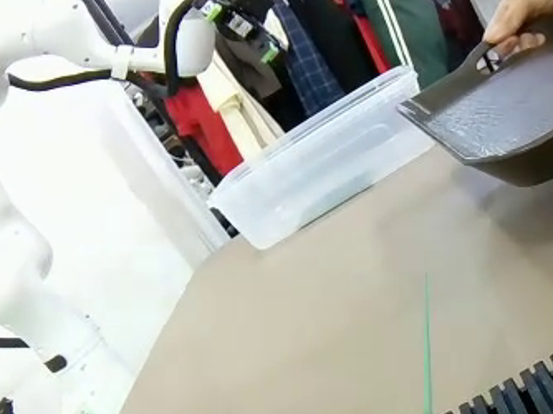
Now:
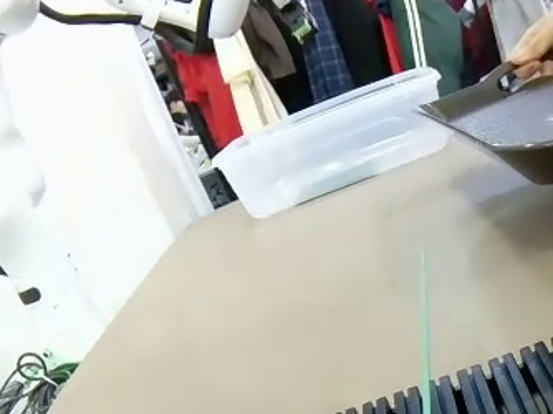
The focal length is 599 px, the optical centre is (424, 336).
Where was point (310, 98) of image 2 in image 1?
[302, 110]
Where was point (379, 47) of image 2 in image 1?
[360, 47]
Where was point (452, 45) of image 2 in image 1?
[432, 32]
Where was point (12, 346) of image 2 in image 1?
[50, 412]
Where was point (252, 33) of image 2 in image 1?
[231, 58]
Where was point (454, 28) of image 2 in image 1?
[430, 15]
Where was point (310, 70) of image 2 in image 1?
[296, 83]
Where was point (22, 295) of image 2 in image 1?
[48, 364]
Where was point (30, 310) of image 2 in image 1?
[59, 377]
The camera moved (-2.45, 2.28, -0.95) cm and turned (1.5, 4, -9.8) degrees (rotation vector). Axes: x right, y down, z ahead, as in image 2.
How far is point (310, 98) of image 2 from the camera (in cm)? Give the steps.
In image 1: (302, 110)
Lens distortion: too large to triangulate
Depth ≈ 185.3 cm
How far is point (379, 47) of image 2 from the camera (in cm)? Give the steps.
In image 1: (360, 47)
Lens distortion: too large to triangulate
Depth ≈ 173.3 cm
